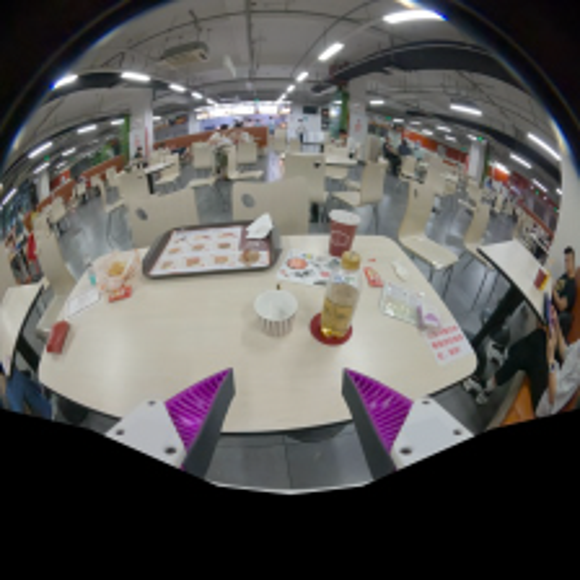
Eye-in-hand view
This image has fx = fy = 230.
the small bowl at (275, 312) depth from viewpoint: 47.7 centimetres
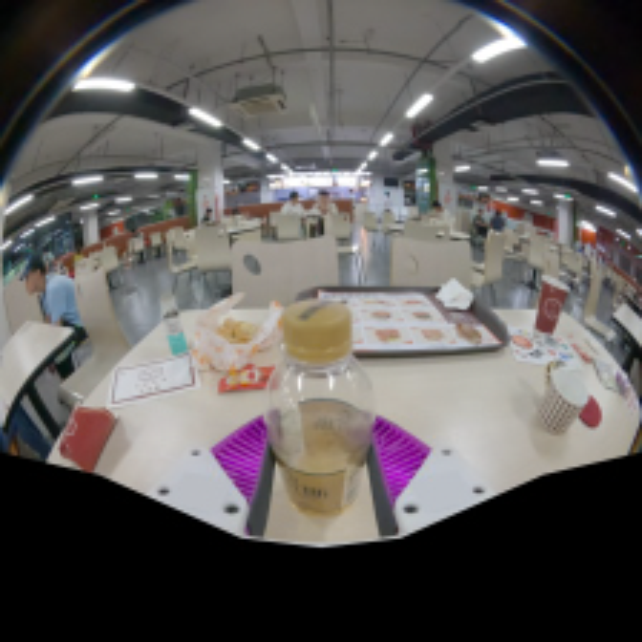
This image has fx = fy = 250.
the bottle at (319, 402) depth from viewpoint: 9.0 centimetres
